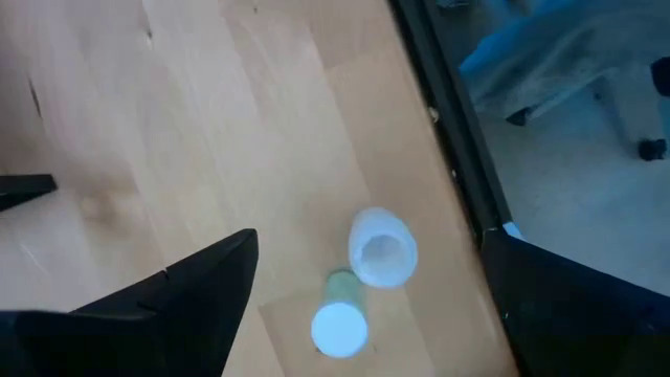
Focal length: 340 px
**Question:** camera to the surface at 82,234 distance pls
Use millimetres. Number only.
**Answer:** 224

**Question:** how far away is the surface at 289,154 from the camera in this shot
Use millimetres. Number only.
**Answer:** 214

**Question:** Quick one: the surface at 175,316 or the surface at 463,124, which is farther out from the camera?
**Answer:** surface at 463,124

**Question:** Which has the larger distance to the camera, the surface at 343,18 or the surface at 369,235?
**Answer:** surface at 343,18

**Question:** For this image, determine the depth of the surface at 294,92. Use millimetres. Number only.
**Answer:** 212

